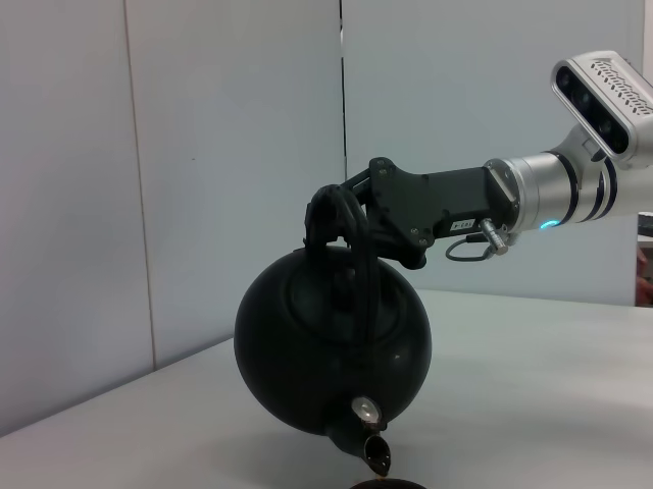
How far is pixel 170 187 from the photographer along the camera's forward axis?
66.3cm

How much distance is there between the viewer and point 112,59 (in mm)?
595

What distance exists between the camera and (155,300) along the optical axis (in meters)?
0.65

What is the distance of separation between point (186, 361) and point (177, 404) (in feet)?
0.40

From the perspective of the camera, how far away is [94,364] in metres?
0.59

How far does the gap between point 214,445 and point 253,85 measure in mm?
470

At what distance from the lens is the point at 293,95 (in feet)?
2.79

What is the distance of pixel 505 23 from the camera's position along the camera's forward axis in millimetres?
831

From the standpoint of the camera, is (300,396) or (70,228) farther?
(70,228)

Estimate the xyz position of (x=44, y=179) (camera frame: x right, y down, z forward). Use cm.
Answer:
(-23.7, -5.8, 54.0)

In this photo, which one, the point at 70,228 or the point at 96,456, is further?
the point at 70,228

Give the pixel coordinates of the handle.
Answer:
[343, 229]

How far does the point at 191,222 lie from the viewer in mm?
691

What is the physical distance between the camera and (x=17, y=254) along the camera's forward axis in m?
0.52

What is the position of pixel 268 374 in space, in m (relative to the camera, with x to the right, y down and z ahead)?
(-0.029, 0.073, 0.353)

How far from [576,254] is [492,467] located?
501 millimetres

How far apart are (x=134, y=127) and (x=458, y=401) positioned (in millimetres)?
401

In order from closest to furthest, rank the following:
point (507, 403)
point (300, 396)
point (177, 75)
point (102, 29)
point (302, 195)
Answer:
point (300, 396), point (507, 403), point (102, 29), point (177, 75), point (302, 195)
